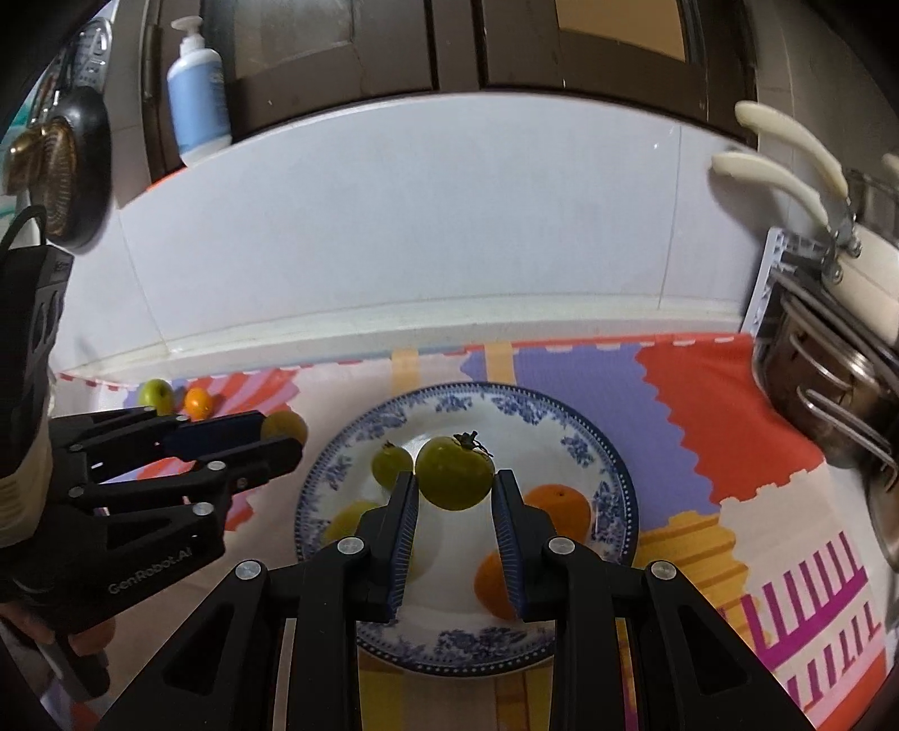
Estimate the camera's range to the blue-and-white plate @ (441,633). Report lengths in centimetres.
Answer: Somewhere near 14 cm.
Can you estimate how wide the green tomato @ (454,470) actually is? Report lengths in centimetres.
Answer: 3 cm wide.
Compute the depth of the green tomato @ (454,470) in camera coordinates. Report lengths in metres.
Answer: Close to 0.11 m.
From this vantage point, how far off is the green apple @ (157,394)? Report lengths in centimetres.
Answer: It's roughly 28 cm from the lens.
